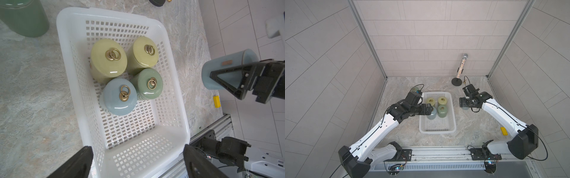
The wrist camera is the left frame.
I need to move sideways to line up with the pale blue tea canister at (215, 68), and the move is 19.5 cm to the right.
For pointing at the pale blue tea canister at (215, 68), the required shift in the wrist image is up.
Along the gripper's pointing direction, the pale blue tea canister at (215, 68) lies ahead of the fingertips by 18.9 cm.
